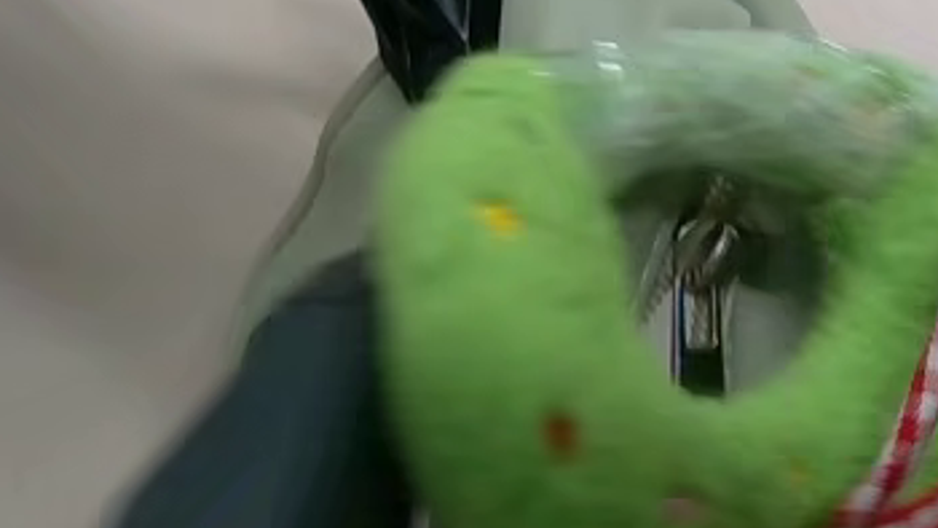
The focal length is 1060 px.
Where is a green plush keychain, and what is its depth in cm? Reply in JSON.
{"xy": [647, 510], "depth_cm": 6.8}
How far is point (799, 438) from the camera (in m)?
0.08
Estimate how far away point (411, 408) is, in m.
0.07
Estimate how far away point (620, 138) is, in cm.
8.6
